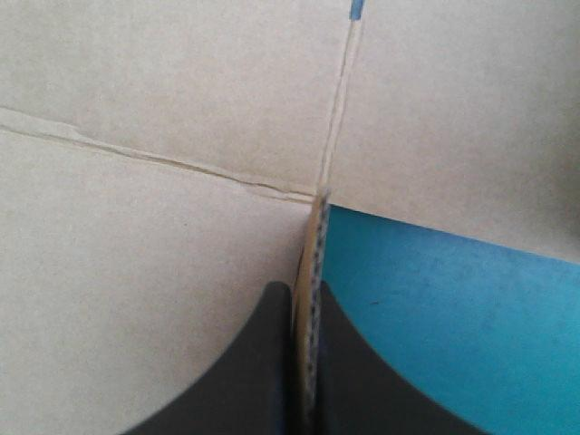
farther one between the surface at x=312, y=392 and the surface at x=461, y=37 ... surface at x=461, y=37
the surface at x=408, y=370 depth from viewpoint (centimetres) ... 17
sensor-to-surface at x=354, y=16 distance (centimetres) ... 15
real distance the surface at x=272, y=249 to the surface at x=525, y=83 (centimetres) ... 10
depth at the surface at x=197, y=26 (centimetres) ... 15
